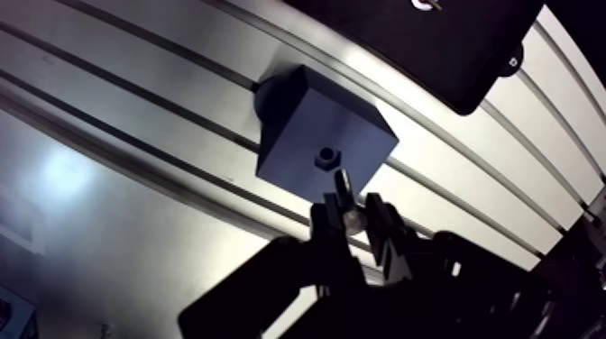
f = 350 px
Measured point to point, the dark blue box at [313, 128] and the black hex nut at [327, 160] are 1.2 inches apart.
